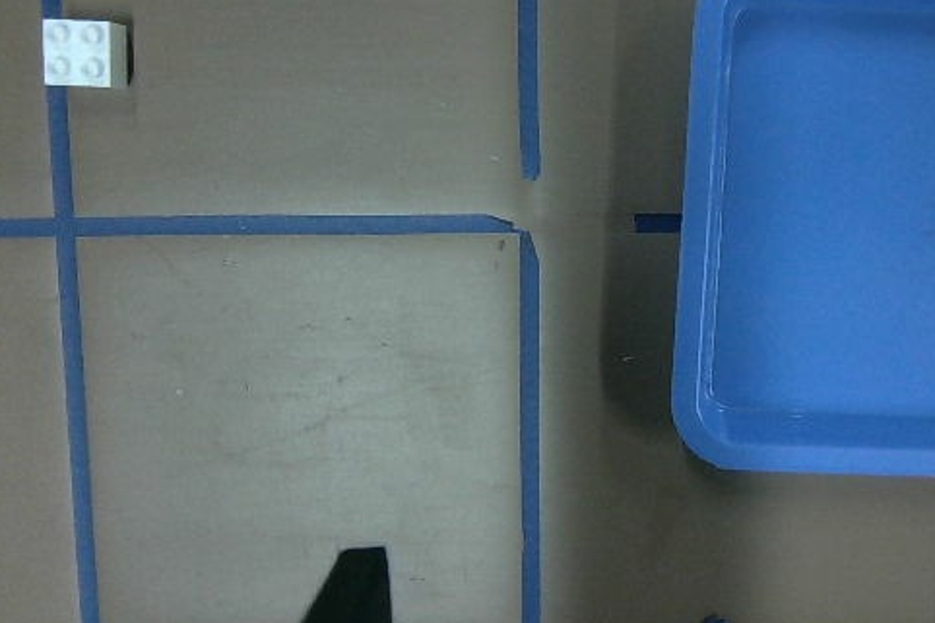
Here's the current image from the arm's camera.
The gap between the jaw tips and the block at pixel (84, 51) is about 421 millimetres.
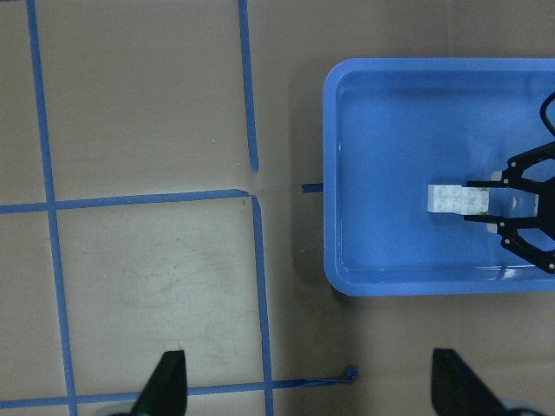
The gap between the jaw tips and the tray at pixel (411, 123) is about 382 millimetres.
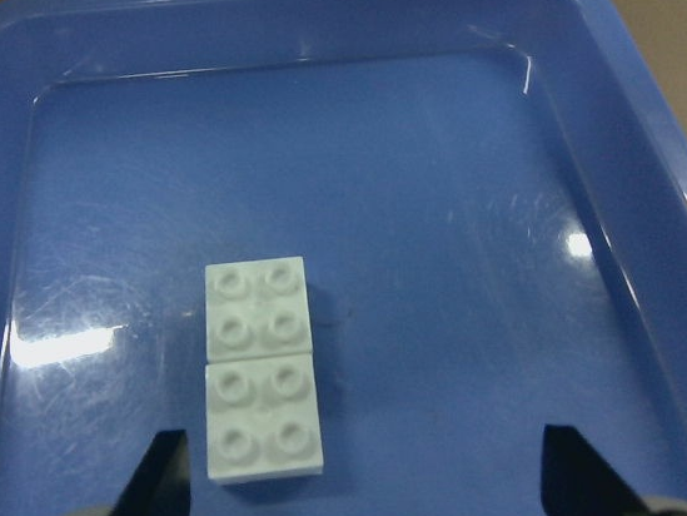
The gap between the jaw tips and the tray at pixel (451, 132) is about 137 millimetres.
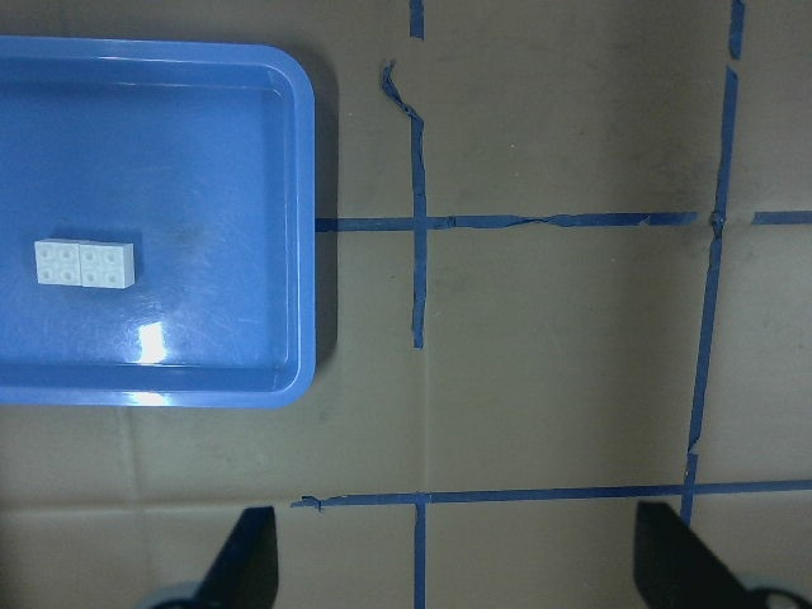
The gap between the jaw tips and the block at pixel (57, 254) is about 403 millimetres.
